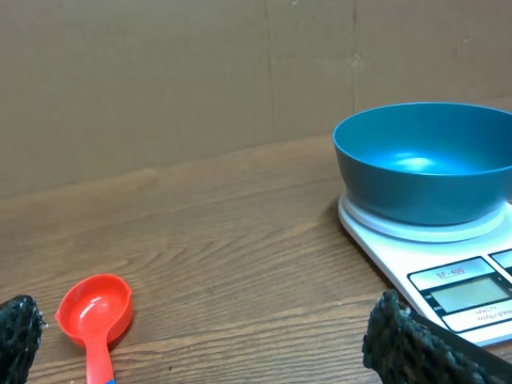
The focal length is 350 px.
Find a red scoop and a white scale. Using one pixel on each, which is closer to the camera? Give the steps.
Red scoop: pixel (95, 314), depth ≈ 31.4 cm
White scale: pixel (497, 280), depth ≈ 26.7 cm
Compare the depths: 26.7 < 31.4
Closer: white scale
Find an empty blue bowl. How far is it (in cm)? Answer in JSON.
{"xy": [441, 160], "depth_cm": 37.7}
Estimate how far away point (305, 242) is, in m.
0.371
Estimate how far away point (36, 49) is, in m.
0.513
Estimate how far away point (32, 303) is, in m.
0.095
